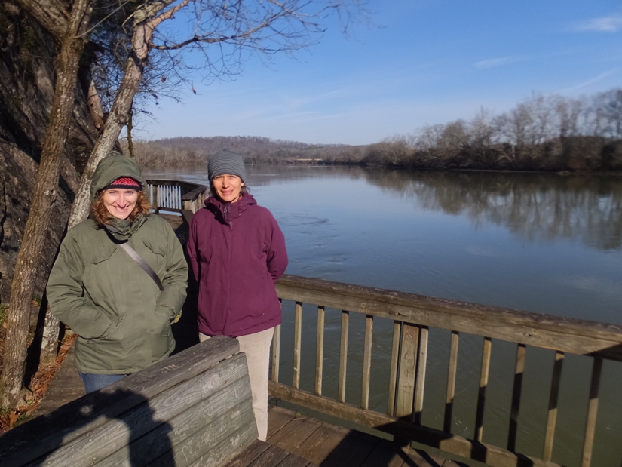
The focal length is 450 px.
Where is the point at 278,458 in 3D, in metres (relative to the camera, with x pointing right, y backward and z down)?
(-0.14, -1.89, 0.95)

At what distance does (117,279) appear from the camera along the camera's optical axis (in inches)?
81.3

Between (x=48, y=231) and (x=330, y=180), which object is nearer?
(x=48, y=231)

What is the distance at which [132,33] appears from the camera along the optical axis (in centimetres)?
420

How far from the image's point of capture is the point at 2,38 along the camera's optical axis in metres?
6.31

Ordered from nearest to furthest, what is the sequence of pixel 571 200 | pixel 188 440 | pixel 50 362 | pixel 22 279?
pixel 188 440 → pixel 22 279 → pixel 50 362 → pixel 571 200

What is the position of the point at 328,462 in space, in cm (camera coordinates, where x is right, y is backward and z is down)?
(10, -263, 135)

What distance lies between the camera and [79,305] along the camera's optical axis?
2.02m

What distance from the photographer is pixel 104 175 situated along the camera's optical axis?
2.06 meters

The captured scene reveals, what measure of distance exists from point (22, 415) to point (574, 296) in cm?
962

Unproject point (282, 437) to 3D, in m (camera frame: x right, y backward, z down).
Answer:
(-0.19, -2.90, 1.32)

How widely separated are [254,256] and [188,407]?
0.88 m

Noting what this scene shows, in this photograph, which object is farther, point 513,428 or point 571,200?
point 571,200

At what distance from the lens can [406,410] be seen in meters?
2.70

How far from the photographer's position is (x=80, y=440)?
134cm

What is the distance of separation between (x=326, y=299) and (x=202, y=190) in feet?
24.0

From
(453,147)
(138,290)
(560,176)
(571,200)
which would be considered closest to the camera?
(138,290)

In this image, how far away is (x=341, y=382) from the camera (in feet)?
9.85

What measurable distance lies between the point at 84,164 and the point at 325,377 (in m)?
6.31

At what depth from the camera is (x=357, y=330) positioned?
24.1 feet

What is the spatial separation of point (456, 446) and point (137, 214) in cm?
217

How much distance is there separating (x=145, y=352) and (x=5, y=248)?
13.6 ft

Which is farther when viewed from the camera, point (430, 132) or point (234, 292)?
point (430, 132)
